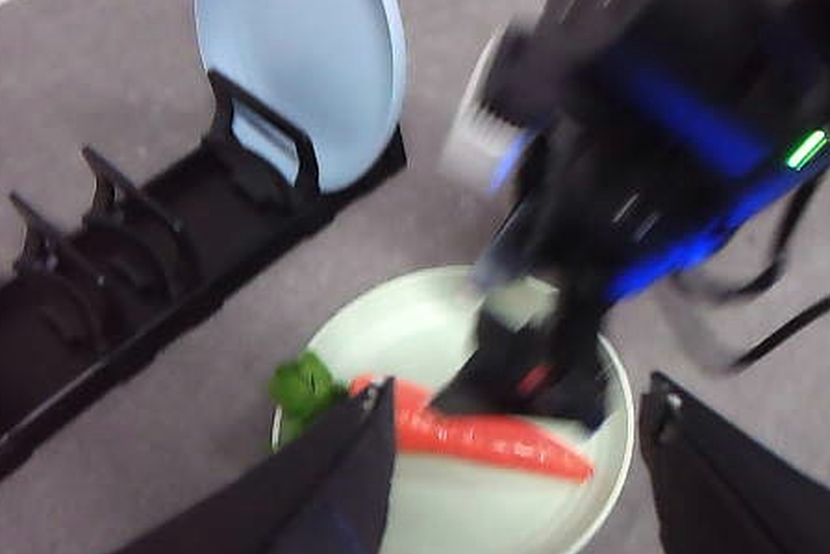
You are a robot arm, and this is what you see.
<question>How far does the hand need to go straight ahead to be even with the carrot in inches?</question>
<answer>11.1</answer>
<question>Could you tell me the side and height adjustment to line the gripper up with the carrot in inches? Positive means right and down.</question>
<answer>(-0.2, 8.0)</answer>
